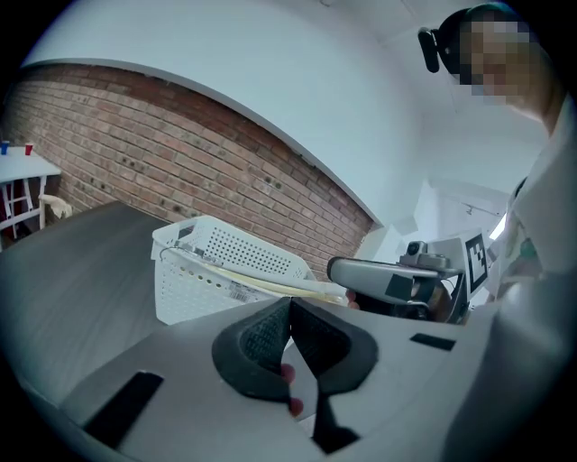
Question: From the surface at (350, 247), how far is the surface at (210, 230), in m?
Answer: 1.24

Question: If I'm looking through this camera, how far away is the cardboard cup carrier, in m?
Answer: Not in view.

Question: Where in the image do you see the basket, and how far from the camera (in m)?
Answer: (215, 274), 0.18 m

